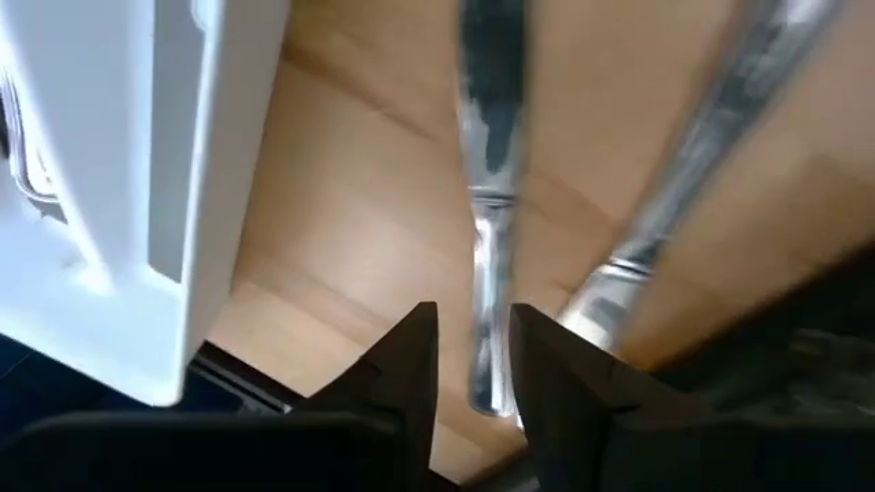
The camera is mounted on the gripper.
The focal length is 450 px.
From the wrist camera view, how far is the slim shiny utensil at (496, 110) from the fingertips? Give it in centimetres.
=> Estimated at 6.2 cm.
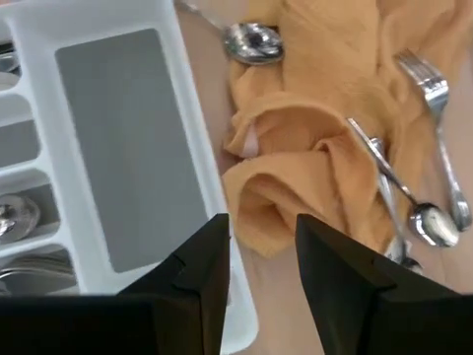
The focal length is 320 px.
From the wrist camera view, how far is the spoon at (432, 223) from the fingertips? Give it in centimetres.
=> Estimated at 27.0 cm.
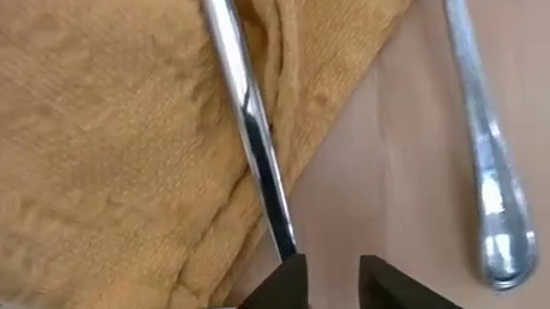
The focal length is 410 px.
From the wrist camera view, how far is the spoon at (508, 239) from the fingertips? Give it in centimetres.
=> Estimated at 6.6 cm.
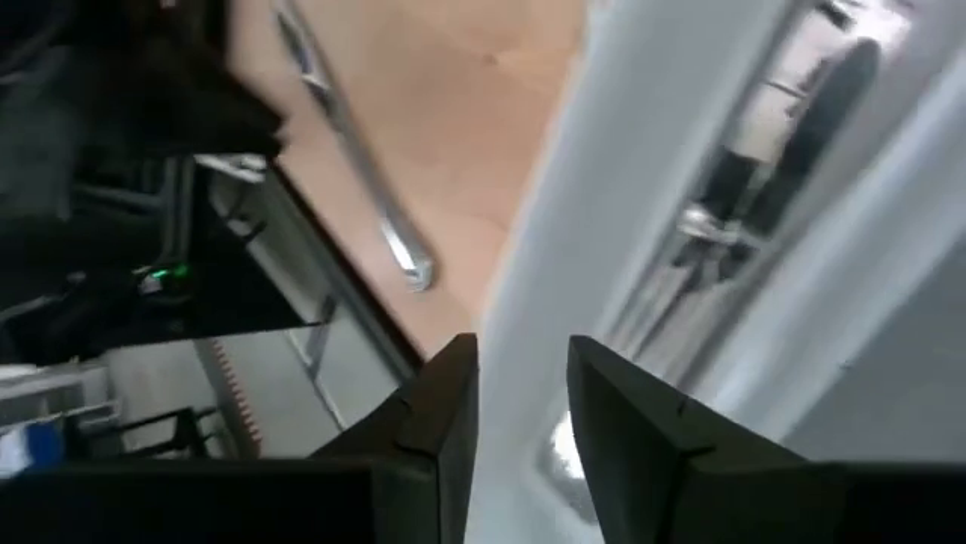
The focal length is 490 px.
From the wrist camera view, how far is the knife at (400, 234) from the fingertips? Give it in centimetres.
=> Estimated at 15.7 cm.
